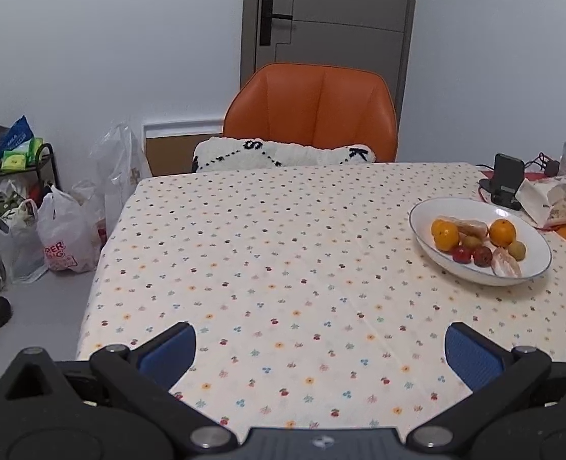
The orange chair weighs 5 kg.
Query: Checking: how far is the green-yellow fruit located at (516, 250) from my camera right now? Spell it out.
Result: Forty-four centimetres
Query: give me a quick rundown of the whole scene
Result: A table with a dotted, patterned cloth fills most of the view, with a dish of assorted fruit on the right and the gripper's two fingers at the bottom. An orange chair with a white fluffy item on it sits at the far side, in front of a grey door. Plastic bags and a small rack are on the left by the wall.
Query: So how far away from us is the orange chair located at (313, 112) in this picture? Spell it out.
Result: One hundred two centimetres
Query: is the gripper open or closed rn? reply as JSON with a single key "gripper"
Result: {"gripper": "open"}
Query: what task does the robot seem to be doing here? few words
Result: Probably picking or placing fruit
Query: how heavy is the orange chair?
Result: 5 kg
